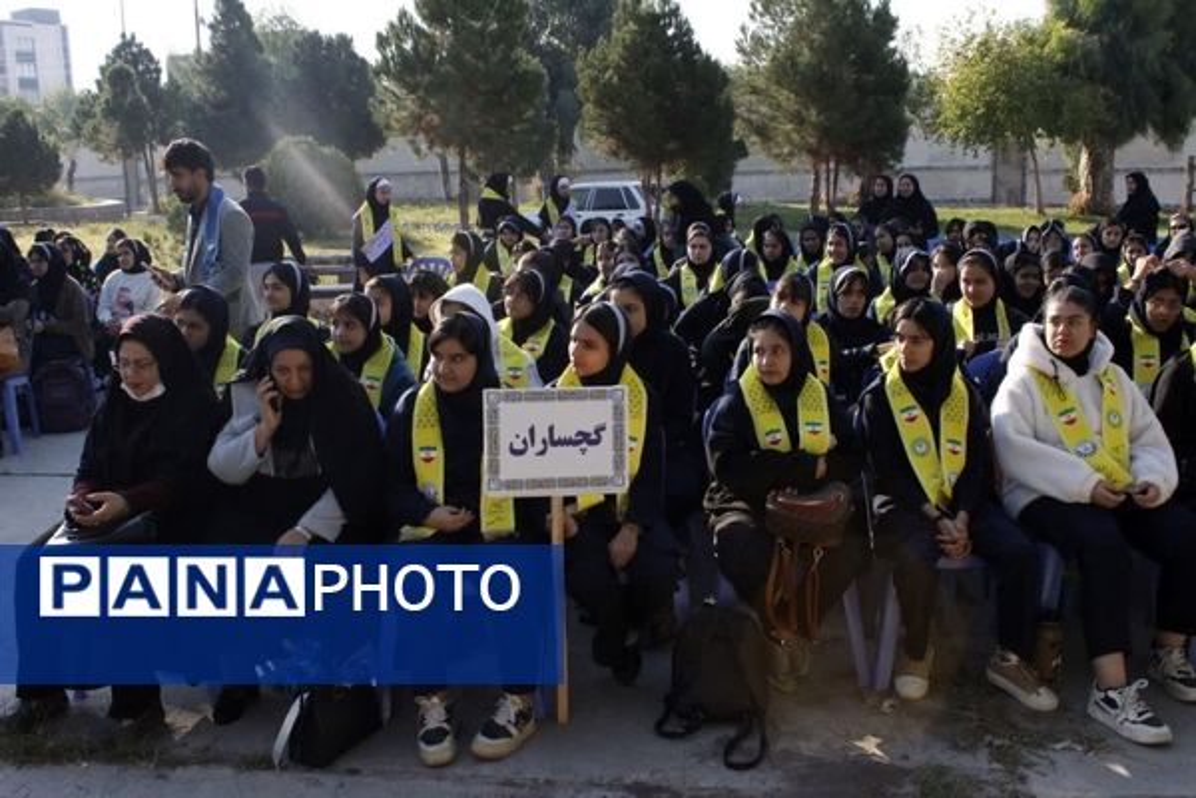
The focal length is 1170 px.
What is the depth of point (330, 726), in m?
3.779
